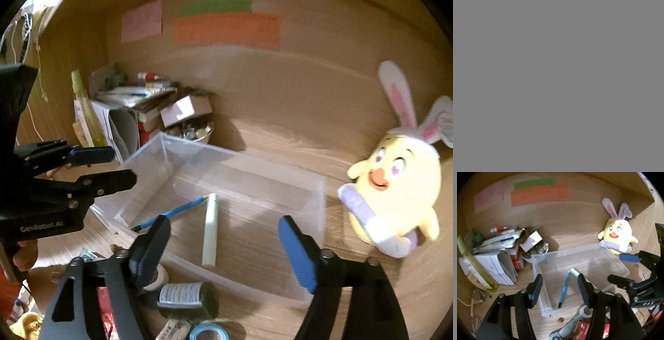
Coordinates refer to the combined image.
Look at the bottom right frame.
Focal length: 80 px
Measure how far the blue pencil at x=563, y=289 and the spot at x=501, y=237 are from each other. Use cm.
23.8
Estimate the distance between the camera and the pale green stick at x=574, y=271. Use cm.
25.2
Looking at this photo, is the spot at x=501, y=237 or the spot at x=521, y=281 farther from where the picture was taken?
spot at x=521, y=281
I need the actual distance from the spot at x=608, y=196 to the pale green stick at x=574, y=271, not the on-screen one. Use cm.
39.3
